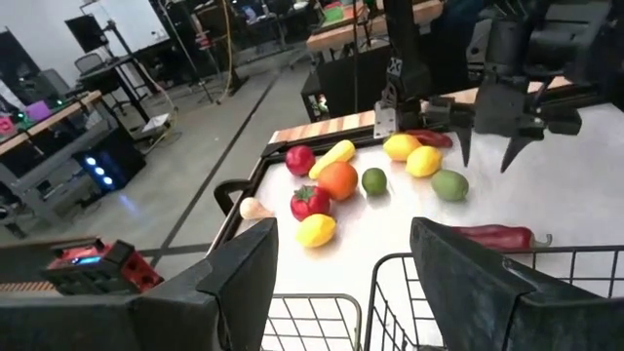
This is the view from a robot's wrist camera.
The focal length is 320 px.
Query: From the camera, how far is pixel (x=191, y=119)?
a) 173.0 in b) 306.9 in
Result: a)
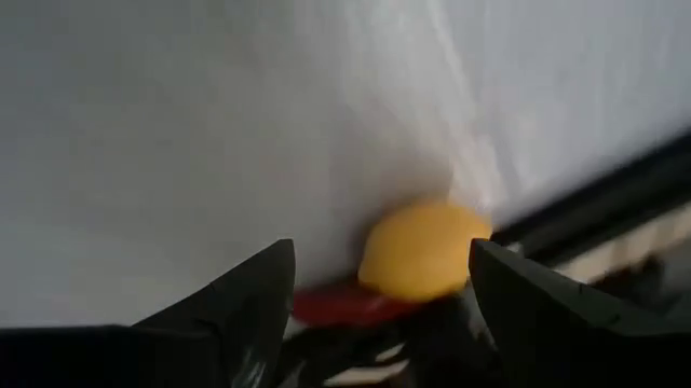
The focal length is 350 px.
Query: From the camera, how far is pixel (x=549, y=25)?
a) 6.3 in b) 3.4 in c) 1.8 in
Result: a)
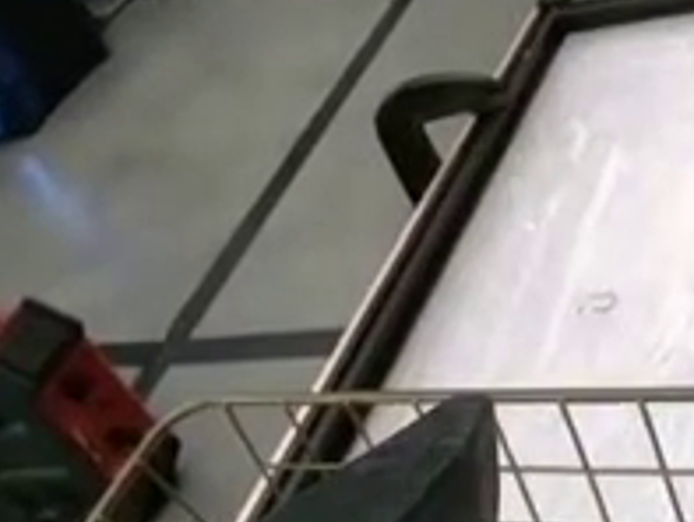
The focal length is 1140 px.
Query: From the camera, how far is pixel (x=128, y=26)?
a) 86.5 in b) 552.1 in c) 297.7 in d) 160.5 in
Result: d)
